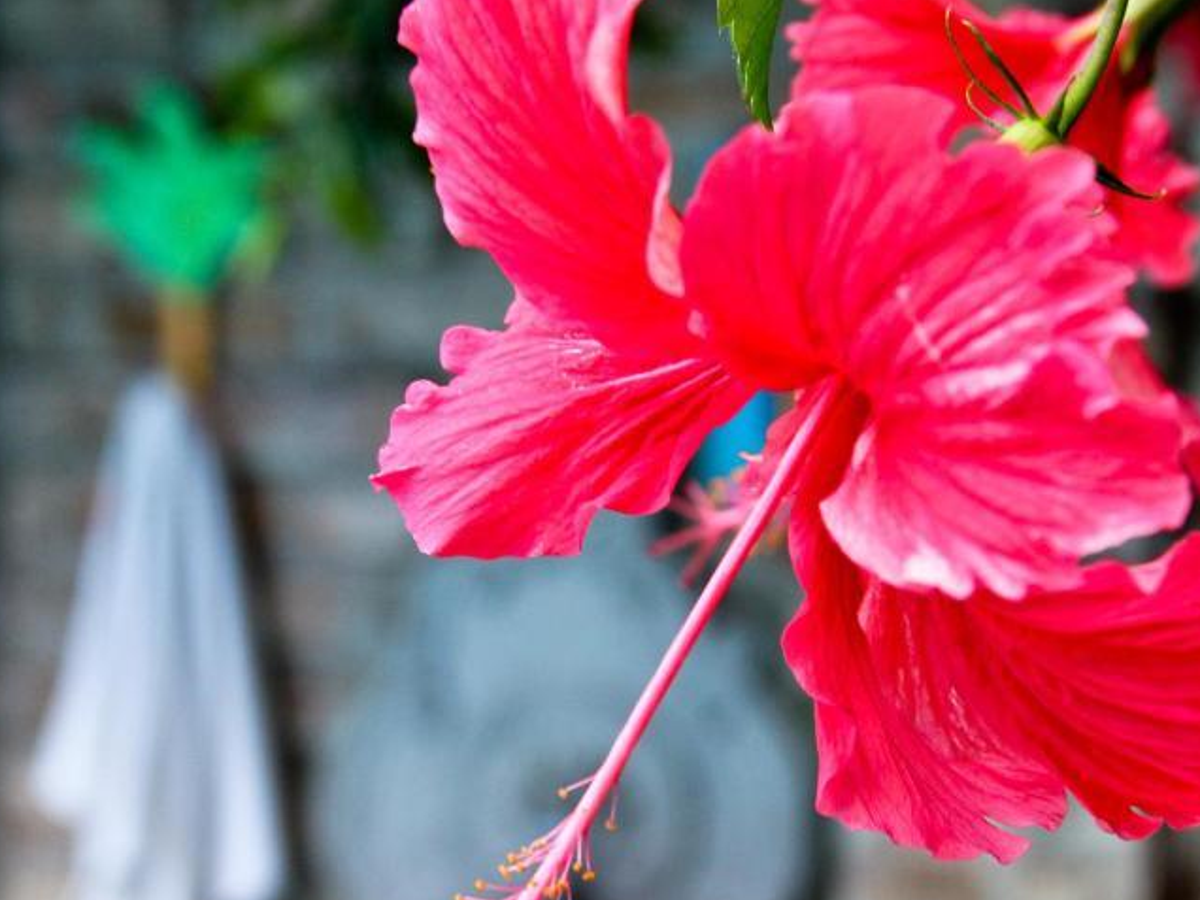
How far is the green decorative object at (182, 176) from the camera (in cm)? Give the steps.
Endpoints: (84, 125), (234, 263)
Real span ≈ 20.4 cm
Span in pixels = √((234 − 84)² + (263 − 125)²) = 204 px
Focal length ≈ 1950 px
Depth = focal length × real span ÷ span in pixels = 1950 × 20.4 ÷ 204 = 195.0 cm
